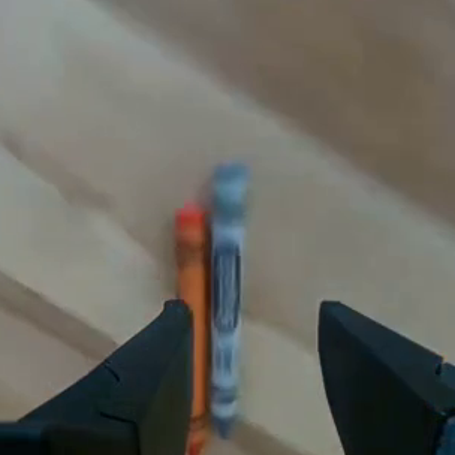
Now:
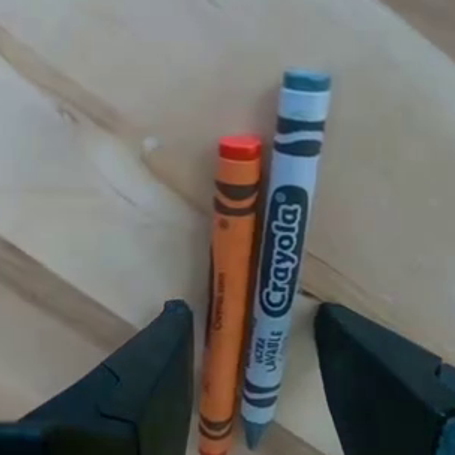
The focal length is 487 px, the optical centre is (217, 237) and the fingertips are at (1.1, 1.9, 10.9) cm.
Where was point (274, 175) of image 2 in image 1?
[213, 237]
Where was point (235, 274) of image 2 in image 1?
[191, 305]
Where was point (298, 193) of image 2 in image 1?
[233, 249]
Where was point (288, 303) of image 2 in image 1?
[234, 324]
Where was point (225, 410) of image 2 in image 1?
[198, 407]
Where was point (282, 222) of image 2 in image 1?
[223, 267]
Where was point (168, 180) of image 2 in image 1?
[141, 241]
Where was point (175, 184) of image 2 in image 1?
[147, 244]
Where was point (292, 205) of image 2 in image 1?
[229, 256]
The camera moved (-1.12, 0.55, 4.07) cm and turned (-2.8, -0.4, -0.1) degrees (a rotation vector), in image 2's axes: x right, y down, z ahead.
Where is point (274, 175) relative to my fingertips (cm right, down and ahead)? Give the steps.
Same point in image 1: (213, 237)
Lens distortion: small
With the camera's turn undone = (213, 237) rotated by (2.8, 0.4, 0.1) degrees = (216, 213)
Disparity in x = 216 - 274 = -58 px
Pixels from centre = 216 - 217 = -1 px
Depth = (focal length · move right - pixels from centre · move ahead) / disparity = (487 · (-1.12) - (-1) · 4.07) / (-58) = (-545.44 - (-4.07)) / (-58) = -541.37 / (-58) = 9.3 cm
Right of the camera = (x - centre x) · depth / focal length = (274 - 217) · 9.3 / 487 = 1.1 cm
Down from the camera = (y - centre y) · depth / focal length = (175 - 237) · 9.3 / 487 = -1.2 cm
Offset = (right, down, depth) - fingertips = (1.1, -1.2, 9.3) - (1.1, 1.9, 10.9) = (0.0, -3.1, -1.6) cm
Between the fingers? no
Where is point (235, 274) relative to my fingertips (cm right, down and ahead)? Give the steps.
Same point in image 1: (191, 305)
Lens distortion: small
With the camera's turn undone = (191, 305) rotated by (2.8, 0.4, 0.1) degrees = (194, 281)
Disparity in x = 194 - 235 = -41 px
Pixels from centre = 194 - 217 = -23 px
Depth = (focal length · move right - pixels from centre · move ahead) / disparity = (487 · (-1.12) - (-23) · 4.07) / (-41) = (-545.44 - (-93.61)) / (-41) = -451.83 / (-41) = 11.0 cm
Right of the camera = (x - centre x) · depth / focal length = (235 - 217) · 11.0 / 487 = 0.4 cm
Down from the camera = (y - centre y) · depth / focal length = (274 - 237) · 11.0 / 487 = 0.8 cm
Offset = (right, down, depth) - fingertips = (0.4, 0.8, 11.0) - (1.1, 1.9, 10.9) = (-0.7, -1.1, 0.1) cm
Between the fingers? yes
